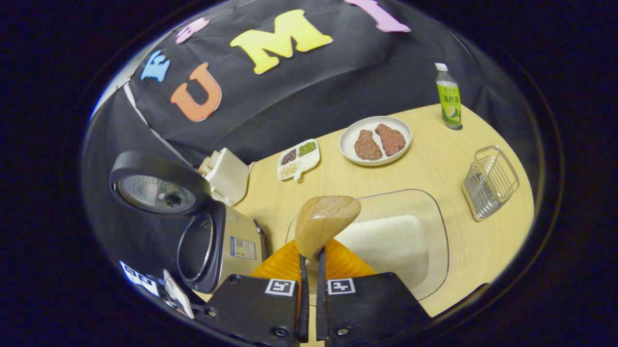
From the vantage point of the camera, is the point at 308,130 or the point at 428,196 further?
the point at 308,130

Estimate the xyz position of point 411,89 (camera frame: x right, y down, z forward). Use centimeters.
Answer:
(43.2, -42.1, 44.5)

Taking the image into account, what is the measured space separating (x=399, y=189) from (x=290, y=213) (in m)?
0.268

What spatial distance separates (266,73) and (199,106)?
380 mm

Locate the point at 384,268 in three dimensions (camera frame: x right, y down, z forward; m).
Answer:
(0.123, 0.169, 0.187)

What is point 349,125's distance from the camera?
0.637 m

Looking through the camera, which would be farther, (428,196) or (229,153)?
(229,153)

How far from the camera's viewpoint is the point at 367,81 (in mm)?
470

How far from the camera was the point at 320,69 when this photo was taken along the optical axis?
0.460 m

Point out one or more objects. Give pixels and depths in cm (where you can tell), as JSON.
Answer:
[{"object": "meat plate", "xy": [375, 140], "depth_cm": 39.5}, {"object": "green bottle", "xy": [448, 98]}, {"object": "pale wood table", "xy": [434, 168], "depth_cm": 25.4}]

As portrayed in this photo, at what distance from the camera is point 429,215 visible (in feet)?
0.679

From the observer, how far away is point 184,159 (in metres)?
0.737

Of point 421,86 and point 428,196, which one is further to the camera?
point 421,86

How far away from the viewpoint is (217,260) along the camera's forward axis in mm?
166

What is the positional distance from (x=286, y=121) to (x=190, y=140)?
567 millimetres

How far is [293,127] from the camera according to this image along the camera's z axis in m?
0.659

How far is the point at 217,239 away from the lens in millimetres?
197

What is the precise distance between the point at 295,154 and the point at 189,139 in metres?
0.658
